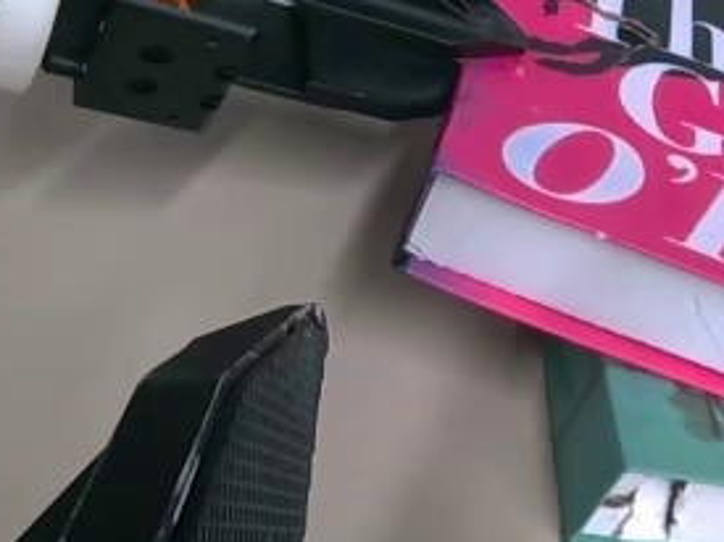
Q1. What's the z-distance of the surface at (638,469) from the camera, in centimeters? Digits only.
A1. 21

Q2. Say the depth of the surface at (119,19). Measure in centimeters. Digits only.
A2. 20

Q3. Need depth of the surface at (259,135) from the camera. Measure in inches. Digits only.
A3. 11

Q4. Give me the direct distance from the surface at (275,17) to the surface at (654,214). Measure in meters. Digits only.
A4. 0.09

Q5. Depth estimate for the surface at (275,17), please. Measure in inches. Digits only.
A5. 9

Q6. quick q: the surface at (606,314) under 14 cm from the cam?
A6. No

